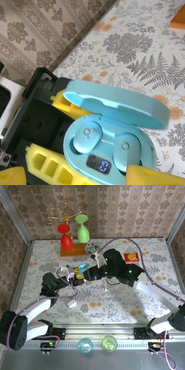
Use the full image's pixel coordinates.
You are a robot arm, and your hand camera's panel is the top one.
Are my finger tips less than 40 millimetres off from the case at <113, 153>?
yes
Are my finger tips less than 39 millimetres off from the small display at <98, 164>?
yes
